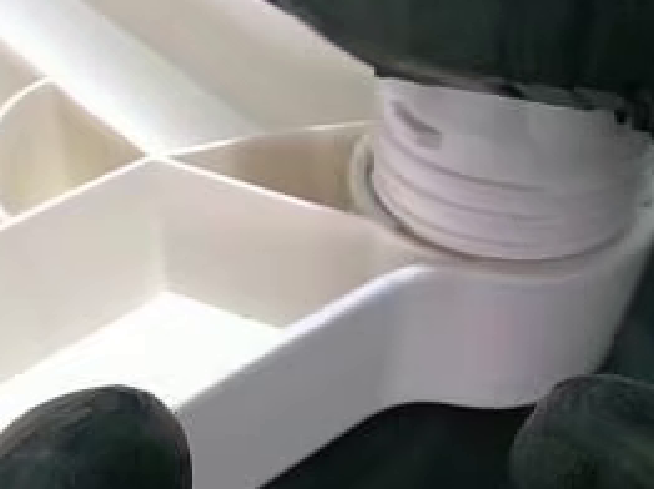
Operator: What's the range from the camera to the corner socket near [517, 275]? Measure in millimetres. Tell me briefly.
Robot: Around 158 mm.
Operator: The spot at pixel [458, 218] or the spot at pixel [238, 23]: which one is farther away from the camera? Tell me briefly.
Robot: That's the spot at pixel [238, 23].
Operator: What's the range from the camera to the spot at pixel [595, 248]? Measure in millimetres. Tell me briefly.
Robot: Roughly 159 mm from the viewpoint.
